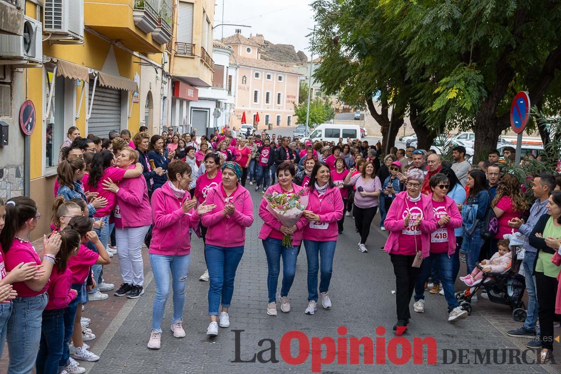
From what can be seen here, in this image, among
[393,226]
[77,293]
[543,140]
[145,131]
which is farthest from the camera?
[543,140]

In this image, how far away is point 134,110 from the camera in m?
19.8

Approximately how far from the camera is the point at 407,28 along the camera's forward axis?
42.8ft

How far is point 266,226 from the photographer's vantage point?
7.18 meters

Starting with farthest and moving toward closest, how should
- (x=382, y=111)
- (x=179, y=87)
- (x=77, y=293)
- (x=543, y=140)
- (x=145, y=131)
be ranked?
(x=179, y=87) → (x=382, y=111) → (x=543, y=140) → (x=145, y=131) → (x=77, y=293)

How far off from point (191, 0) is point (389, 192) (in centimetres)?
1779

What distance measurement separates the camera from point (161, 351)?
233 inches

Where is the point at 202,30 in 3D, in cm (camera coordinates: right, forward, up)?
(-365, 2803, 734)

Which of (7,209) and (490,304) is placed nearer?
(7,209)

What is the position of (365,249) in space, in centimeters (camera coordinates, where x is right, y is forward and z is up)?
(163, 1140, -119)

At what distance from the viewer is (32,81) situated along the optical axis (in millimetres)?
10609

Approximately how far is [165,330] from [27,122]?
5.51 metres

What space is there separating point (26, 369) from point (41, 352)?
538 millimetres

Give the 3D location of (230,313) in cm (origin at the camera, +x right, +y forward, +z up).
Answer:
(-60, 722, -153)

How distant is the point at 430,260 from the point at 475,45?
22.3 ft

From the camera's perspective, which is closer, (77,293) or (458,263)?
(77,293)

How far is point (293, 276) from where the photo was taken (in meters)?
7.39

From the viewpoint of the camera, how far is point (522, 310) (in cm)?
751

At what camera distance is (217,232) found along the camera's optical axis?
254 inches

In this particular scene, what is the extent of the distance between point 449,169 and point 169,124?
23.3 metres

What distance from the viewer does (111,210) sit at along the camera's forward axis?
24.5 ft

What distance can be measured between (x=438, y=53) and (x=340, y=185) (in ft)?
11.3
